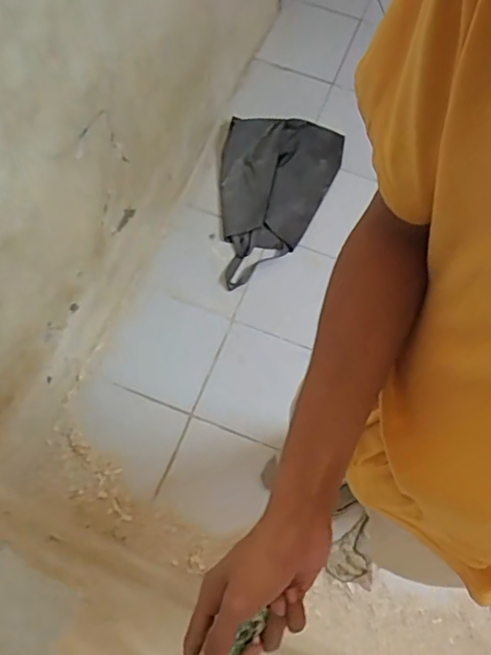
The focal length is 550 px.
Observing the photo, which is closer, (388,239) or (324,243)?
(388,239)

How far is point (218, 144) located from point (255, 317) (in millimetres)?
590

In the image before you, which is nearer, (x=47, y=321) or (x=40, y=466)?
(x=47, y=321)

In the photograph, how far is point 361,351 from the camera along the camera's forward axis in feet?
1.441

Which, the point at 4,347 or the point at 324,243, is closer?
the point at 4,347

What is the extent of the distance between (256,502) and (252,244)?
0.747m

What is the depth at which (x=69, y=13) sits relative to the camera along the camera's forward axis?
0.970m

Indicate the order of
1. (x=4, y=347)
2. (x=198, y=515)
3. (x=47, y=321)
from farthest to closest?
(x=198, y=515) > (x=47, y=321) > (x=4, y=347)

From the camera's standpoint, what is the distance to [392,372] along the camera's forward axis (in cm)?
45.1

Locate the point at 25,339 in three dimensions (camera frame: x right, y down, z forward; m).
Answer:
(-0.488, 0.028, 1.262)

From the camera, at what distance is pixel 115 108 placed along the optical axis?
125.0 cm

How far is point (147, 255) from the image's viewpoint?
162.2 centimetres

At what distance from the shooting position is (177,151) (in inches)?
63.44

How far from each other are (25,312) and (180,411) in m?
0.545

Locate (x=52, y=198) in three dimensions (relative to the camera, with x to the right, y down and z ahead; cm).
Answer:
(-39.0, -25.9, 114.8)

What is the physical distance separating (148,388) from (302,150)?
34.25 inches

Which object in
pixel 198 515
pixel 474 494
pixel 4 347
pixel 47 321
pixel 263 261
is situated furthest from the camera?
pixel 263 261

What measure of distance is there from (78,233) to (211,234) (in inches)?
19.34

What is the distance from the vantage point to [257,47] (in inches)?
73.44

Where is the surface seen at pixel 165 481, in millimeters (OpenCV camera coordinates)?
(-212, 408, 1470)

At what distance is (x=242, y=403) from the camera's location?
5.070 ft

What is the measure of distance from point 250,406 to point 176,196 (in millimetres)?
659

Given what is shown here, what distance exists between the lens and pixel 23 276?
116.8 cm
